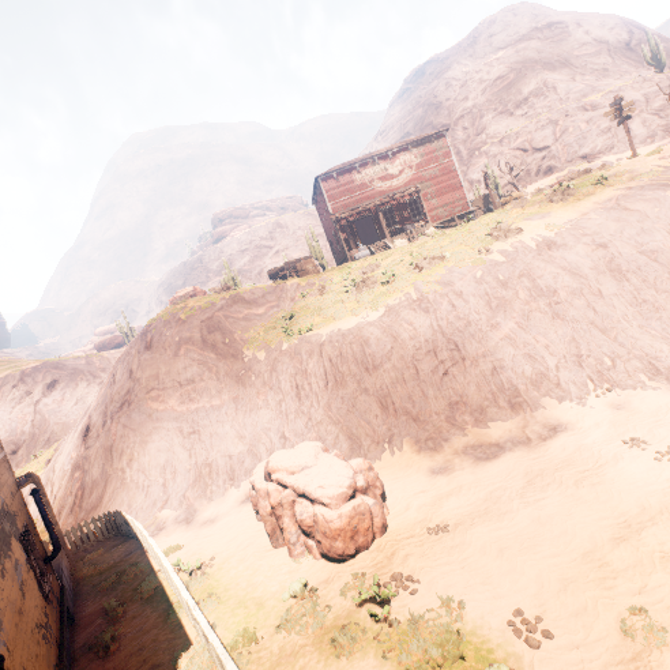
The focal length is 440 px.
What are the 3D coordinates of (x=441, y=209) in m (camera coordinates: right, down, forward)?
(7.88, -9.42, 33.06)

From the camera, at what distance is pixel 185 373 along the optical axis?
19.8 m

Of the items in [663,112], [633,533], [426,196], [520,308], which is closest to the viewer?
[633,533]

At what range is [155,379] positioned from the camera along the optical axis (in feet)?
67.3

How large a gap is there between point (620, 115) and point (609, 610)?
25.5m

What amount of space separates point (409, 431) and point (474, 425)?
214 cm

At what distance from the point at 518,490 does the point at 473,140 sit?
5551 cm

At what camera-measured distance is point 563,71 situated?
5355 cm

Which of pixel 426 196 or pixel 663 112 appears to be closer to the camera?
pixel 426 196

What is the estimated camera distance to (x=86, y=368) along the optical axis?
45.7 m

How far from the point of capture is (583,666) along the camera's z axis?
6223 millimetres

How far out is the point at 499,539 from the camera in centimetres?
932

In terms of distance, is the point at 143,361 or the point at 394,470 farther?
the point at 143,361

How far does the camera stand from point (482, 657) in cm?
680

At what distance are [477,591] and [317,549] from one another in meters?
3.92

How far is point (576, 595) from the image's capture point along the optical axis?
290 inches

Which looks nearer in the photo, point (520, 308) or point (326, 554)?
point (326, 554)

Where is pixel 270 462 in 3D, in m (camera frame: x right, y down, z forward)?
(-1.92, 3.70, 12.63)

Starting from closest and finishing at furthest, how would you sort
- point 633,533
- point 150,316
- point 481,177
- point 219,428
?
point 633,533 → point 219,428 → point 481,177 → point 150,316

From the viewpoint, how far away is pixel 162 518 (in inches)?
651

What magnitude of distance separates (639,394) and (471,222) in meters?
13.7

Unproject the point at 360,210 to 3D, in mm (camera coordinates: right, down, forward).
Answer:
(1670, -8709, 30515)

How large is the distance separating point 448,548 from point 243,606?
4773 mm
